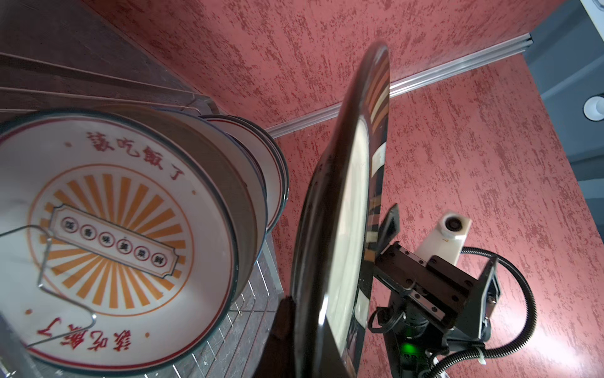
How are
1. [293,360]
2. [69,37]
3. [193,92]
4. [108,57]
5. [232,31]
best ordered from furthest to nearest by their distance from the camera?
1. [193,92]
2. [232,31]
3. [108,57]
4. [69,37]
5. [293,360]

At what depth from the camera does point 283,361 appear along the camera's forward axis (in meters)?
0.062

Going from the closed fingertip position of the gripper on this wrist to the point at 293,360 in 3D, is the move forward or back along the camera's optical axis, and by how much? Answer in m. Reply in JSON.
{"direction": "back", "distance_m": 0.031}

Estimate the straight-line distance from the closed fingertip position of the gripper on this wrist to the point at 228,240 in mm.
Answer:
90

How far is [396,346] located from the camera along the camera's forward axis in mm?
320

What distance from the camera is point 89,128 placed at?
14.2cm

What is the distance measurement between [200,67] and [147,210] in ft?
1.406

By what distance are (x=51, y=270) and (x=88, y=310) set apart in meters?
0.042

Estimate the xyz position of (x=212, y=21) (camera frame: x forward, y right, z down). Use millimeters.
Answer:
(389, -160, -284)

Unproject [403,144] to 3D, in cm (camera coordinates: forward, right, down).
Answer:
(74.5, 36.5, -14.3)

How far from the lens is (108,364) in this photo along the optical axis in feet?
0.578

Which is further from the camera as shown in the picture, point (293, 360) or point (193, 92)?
point (193, 92)

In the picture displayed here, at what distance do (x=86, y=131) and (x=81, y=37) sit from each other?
26.4 centimetres

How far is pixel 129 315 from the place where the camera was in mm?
184

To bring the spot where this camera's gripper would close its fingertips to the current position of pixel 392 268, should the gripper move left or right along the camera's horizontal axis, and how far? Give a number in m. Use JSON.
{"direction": "right", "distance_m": 0.121}

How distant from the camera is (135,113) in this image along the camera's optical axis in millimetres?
146

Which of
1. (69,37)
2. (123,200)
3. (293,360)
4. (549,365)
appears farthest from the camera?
(549,365)

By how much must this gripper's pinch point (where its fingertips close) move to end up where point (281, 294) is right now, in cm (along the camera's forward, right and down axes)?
(36.3, -3.8, 16.2)

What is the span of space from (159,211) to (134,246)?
3.6 cm

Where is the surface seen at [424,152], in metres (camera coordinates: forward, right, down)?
(0.725, 0.427, -0.112)

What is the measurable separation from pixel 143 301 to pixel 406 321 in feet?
1.016

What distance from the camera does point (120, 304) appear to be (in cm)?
18.2

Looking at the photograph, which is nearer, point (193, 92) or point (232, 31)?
point (232, 31)

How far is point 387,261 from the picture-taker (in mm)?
285

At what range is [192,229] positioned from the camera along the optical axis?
6.85 inches

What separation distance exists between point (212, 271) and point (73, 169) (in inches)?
4.88
